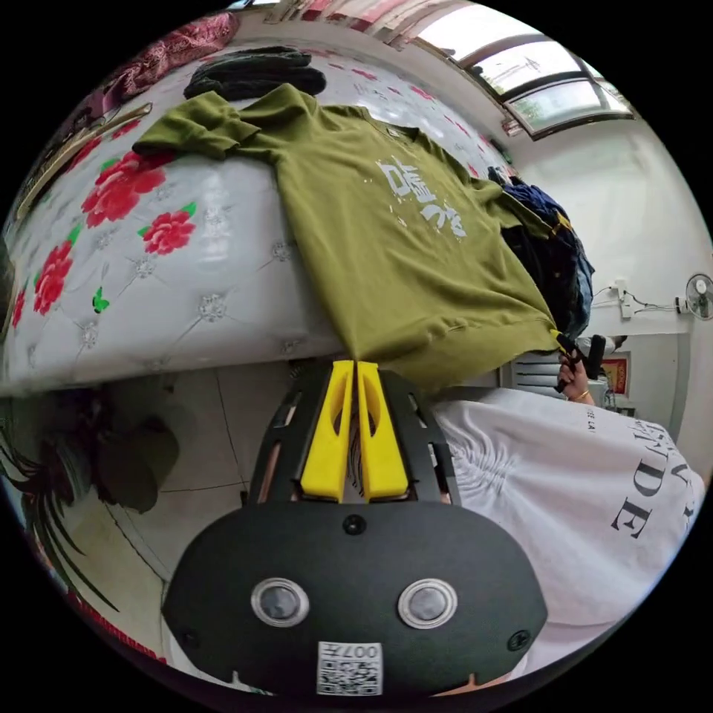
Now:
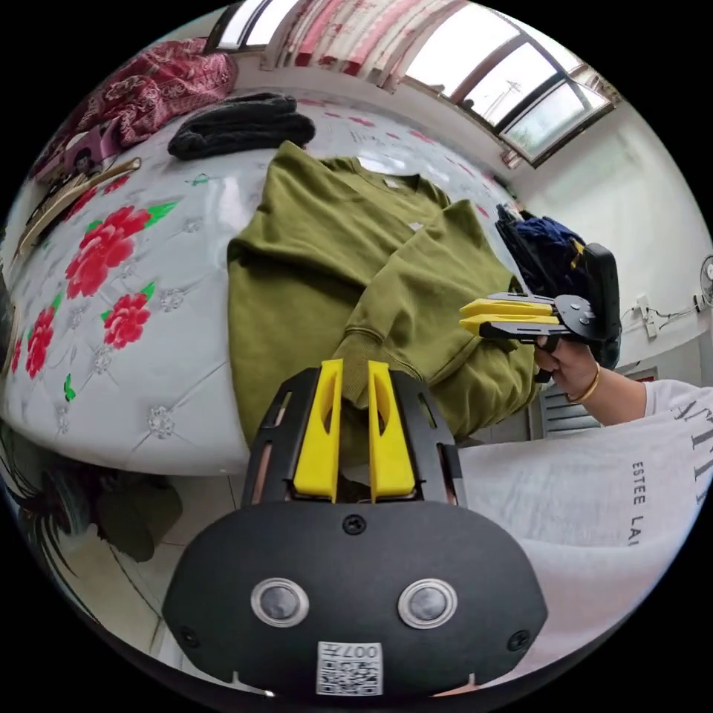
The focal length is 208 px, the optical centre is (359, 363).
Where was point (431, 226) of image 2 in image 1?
[424, 171]
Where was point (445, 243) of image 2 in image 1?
[435, 190]
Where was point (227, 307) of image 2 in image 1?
[261, 214]
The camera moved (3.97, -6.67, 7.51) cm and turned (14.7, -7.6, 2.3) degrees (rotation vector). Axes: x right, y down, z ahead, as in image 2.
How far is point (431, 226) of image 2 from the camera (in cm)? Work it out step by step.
In image 1: (424, 171)
Lens distortion: too large to triangulate
Estimated depth ≈ 36.8 cm
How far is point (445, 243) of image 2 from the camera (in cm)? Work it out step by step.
In image 1: (435, 190)
Lens distortion: too large to triangulate
Estimated depth ≈ 36.6 cm
